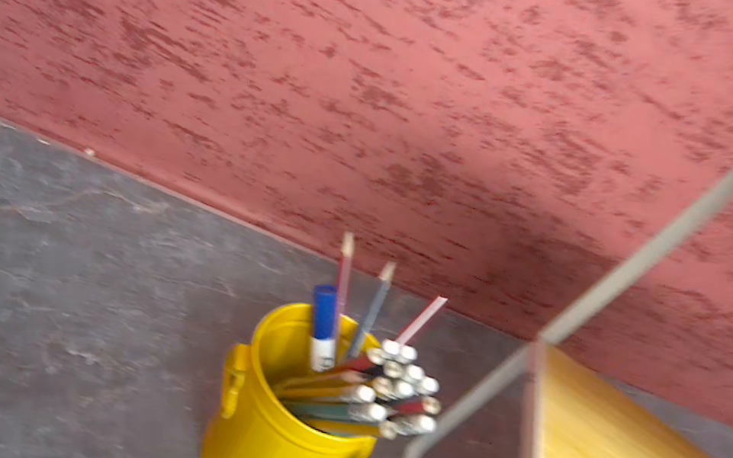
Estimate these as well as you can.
How far from the camera would you say the yellow pen bucket @ (277, 438) is? A rough figure will do.
=> 28 cm.
What distance is the surface at (689, 390) from the camera at? A rough figure will do.
=> 75 cm.
distance the yellow pen bucket @ (277, 438) and the surface at (432, 144)
A rough figure will do.
=> 33 cm.
Need the closer of the surface at (432, 144) and the surface at (210, 290) to the camera.
=> The surface at (210, 290).
The surface at (563, 399) further away than the surface at (385, 196)?
=> No.
Please identify which of the surface at (691, 271) and the surface at (231, 230) is nearest the camera.
=> The surface at (231, 230).
